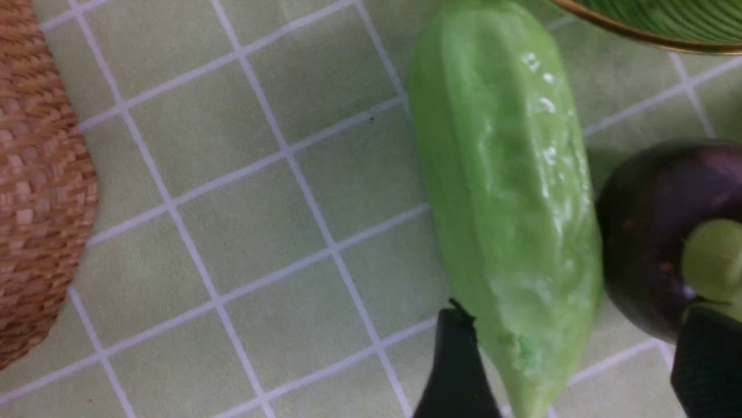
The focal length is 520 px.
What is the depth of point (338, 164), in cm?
19.2
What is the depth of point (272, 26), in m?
0.193
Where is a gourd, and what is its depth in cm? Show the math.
Position in the image: (504, 173)
Endpoints: (434, 222), (592, 189)
Size in the image = √((592 − 434)² + (222 − 189)²) = 161 px
Actual size ≈ 4.6 cm
Distance from the camera = focal length × actual size / size in the image = 520 × 4.6 / 161 = 14.9 cm
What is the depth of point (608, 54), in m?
0.194
